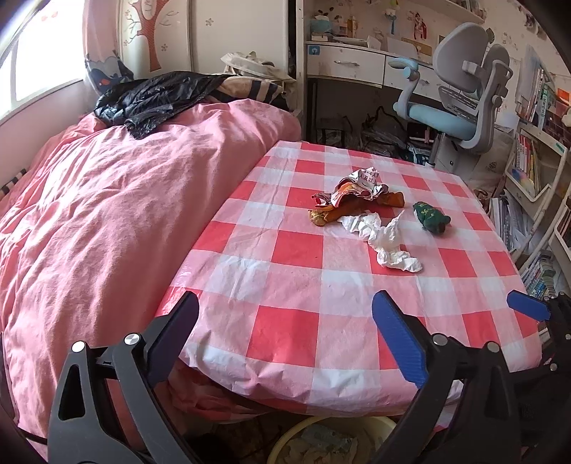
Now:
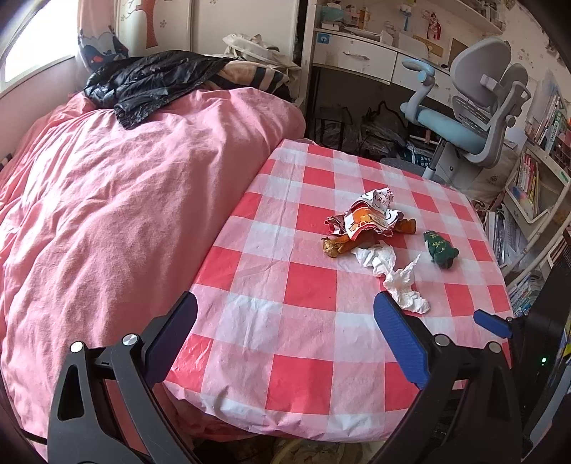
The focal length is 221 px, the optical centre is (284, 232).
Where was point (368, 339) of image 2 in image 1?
[356, 294]
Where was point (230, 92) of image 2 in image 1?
[229, 104]
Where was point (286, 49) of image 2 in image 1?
[280, 63]
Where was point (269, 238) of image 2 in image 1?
[261, 213]
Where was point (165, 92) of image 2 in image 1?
[170, 107]
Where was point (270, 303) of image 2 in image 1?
[258, 262]
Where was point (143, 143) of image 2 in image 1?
[152, 147]
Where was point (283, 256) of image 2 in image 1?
[273, 226]
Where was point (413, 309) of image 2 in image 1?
[403, 267]
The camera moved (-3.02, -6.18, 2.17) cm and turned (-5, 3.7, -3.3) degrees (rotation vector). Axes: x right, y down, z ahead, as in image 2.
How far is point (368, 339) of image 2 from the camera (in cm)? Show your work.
In image 1: (356, 294)
Lens distortion: too large to triangulate
Depth by eye ≈ 19.3 cm
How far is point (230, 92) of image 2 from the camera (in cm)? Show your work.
In image 1: (229, 104)
Lens distortion: too large to triangulate
Depth by eye ≈ 49.6 cm
